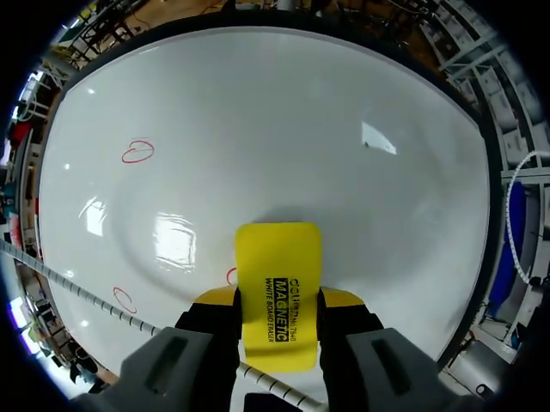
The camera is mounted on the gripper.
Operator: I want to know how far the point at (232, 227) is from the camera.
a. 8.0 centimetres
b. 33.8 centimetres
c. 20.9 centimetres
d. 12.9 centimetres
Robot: d
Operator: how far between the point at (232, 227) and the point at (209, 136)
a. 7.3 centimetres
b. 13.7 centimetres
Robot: a
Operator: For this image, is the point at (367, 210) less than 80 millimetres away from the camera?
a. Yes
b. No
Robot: b
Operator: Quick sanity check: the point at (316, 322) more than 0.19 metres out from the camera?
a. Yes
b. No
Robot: b
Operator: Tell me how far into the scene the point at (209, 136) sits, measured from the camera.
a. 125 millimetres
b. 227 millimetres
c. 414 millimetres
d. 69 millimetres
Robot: a
